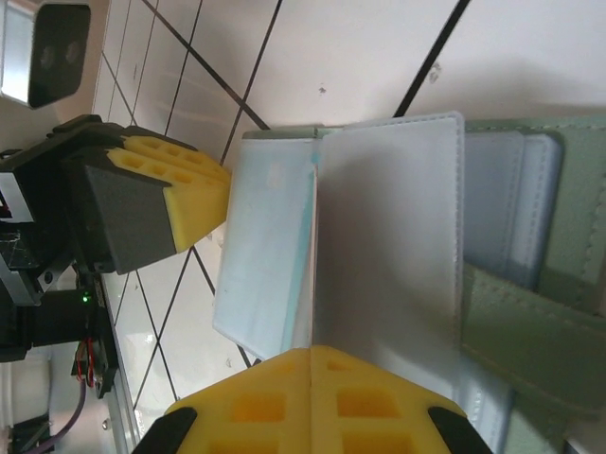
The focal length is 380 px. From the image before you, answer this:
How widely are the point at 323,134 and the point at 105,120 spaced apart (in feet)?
1.392

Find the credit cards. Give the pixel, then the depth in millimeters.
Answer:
(388, 246), 110 millimeters

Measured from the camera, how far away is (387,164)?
0.367 ft

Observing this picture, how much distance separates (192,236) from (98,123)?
0.278 feet

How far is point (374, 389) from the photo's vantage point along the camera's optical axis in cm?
7.0

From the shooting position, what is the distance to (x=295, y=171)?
0.469 ft

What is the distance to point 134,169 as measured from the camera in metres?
0.169

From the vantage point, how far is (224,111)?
0.220m

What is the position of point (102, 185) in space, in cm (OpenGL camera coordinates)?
(-8.8, 2.0, -16.4)

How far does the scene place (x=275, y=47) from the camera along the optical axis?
181 mm

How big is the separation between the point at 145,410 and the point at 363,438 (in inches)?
12.78

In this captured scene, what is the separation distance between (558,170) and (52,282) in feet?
0.677

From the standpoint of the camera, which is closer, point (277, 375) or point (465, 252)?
point (277, 375)

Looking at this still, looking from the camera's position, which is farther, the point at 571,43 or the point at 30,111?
the point at 30,111

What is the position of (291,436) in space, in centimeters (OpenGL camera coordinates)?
(-0.2, -3.1, -5.6)

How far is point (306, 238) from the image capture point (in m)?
0.137

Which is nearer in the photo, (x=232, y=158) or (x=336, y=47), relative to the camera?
(x=336, y=47)

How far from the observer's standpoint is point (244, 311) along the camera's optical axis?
0.524 feet
